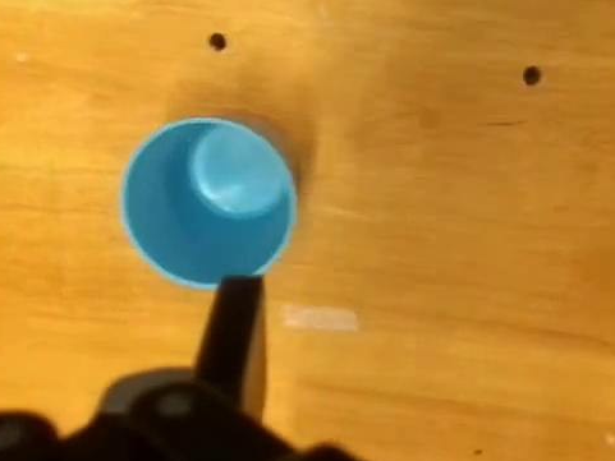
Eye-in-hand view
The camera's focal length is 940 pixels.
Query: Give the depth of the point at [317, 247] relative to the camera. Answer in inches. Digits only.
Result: 20.6
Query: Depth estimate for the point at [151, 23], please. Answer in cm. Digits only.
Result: 50.3
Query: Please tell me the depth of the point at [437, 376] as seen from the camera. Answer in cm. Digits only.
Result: 53.3
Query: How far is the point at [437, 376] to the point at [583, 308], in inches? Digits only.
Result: 3.6
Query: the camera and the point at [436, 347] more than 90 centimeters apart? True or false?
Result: False.
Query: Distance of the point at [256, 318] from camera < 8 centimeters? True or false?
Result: False.
